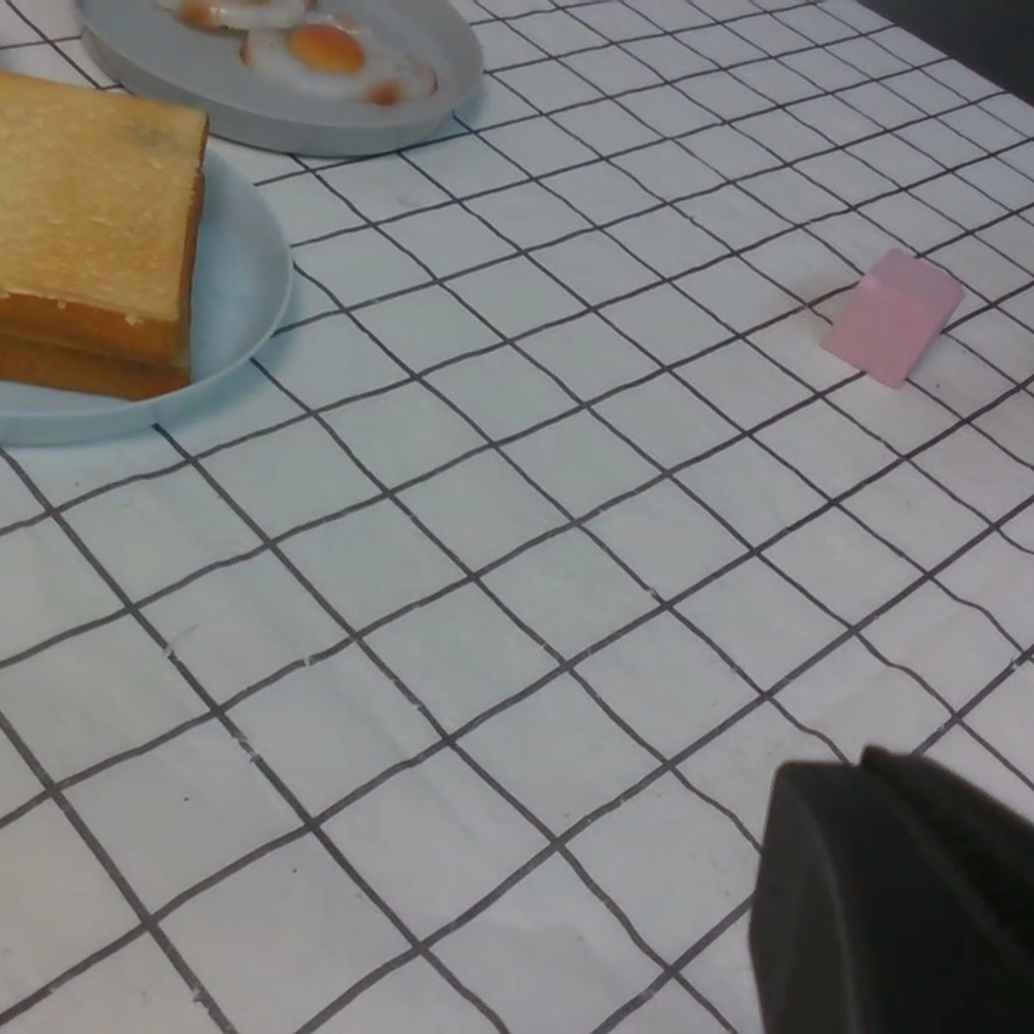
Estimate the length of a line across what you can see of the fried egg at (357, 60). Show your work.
Actual span ≈ 9.3 cm
Opposite edges: (242, 49), (432, 68)
Apparent span = √((432 − 242)² + (68 − 49)²) = 191 px
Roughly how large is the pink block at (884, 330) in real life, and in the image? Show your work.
Actual span ≈ 4.9 cm
Opposite edges: (861, 369), (927, 263)
Apparent span = √((927 − 861)² + (369 − 263)²) = 125 px
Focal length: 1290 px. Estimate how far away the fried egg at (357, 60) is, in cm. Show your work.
Depth = focal length × actual span ÷ apparent span = 1290 × 9.3 ÷ 191 = 62.8 cm
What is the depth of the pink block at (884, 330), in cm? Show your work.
Depth = focal length × actual span ÷ apparent span = 1290 × 4.9 ÷ 125 = 50.6 cm
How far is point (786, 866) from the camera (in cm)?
10.9
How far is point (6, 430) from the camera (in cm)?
37.4
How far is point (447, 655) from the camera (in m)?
0.366
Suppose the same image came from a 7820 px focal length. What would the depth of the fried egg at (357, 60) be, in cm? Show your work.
Depth = focal length × actual span ÷ apparent span = 7820 × 9.3 ÷ 191 = 380.8 cm
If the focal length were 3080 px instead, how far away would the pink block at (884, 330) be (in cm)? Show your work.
Depth = focal length × actual span ÷ apparent span = 3080 × 4.9 ÷ 125 = 120.7 cm
